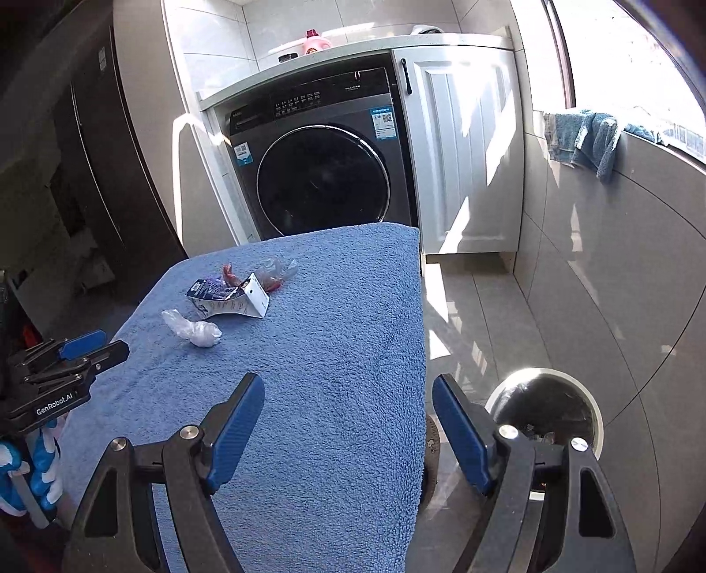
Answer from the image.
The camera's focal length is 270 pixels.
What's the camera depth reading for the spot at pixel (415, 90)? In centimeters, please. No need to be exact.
approx. 62 cm

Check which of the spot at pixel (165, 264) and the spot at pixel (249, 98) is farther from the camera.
the spot at pixel (165, 264)

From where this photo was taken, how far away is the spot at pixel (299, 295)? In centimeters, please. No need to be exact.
approx. 37 cm

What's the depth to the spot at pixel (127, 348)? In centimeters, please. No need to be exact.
approx. 18 cm

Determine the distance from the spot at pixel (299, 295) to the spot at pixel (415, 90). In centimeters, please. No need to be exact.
approx. 75 cm

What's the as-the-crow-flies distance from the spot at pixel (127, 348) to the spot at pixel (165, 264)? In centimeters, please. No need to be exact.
approx. 136 cm

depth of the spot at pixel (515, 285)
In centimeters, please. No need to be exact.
approx. 96 cm

